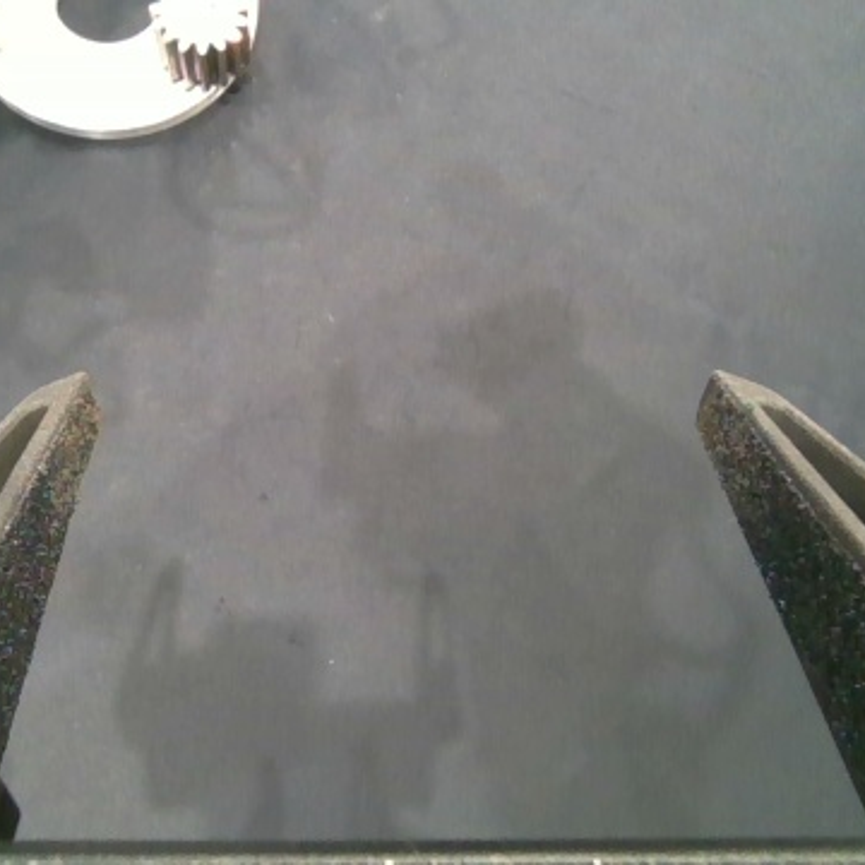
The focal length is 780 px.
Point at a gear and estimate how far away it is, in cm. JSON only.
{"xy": [188, 46], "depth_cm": 33.2}
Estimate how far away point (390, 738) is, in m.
0.302
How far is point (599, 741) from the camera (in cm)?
30.6
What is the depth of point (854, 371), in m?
0.346
